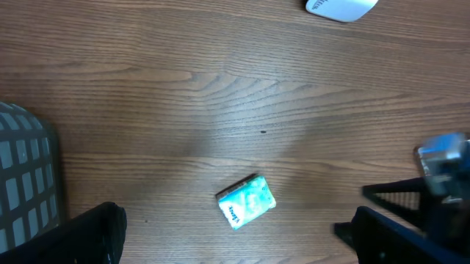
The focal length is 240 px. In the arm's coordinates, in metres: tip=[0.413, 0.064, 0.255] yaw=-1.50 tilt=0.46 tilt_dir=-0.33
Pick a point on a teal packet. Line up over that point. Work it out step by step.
Teal packet: at (247, 200)
Going straight down, the gripper lands at: (202, 148)
Gap right in the image ≈ 0.062 m
Gap up in the image ≈ -0.073 m
Image right, in the arm's axes = (cos(yaw), sin(yaw)) = (cos(-1.50), sin(-1.50)) = (0.071, -0.997)
Image up, in the arm's axes = (-sin(yaw), cos(yaw)) = (0.997, 0.071)
Move = gap right × image right + gap up × image up = 0.062 × (0.071, -0.997) + (-0.073) × (0.997, 0.071) = (-0.068, -0.067) m
Target = tip + move = (0.413, 0.064) + (-0.068, -0.067) = (0.345, -0.003) m
Distance to move = √((-0.068)² + (-0.067)²) = 0.095 m
Already lined up (within 0.02 m)? 0.095 ≥ 0.02, so no
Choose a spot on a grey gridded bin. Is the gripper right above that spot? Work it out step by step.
Grey gridded bin: at (31, 194)
Going straight down, the gripper lands at: (202, 148)
Gap right in the image ≈ -0.172 m
Gap up in the image ≈ -0.035 m
Image right, in the arm's axes = (cos(yaw), sin(yaw)) = (cos(-1.50), sin(-1.50)) = (0.071, -0.997)
Image up, in the arm's axes = (-sin(yaw), cos(yaw)) = (0.997, 0.071)
Move = gap right × image right + gap up × image up = -0.172 × (0.071, -0.997) + (-0.035) × (0.997, 0.071) = (-0.047, 0.169) m
Target = tip + move = (0.413, 0.064) + (-0.047, 0.169) = (0.366, 0.233) m
Distance to move = √((-0.047)² + 0.169²) = 0.175 m
Lined up (within 0.02 m)? 0.175 ≥ 0.02, so no
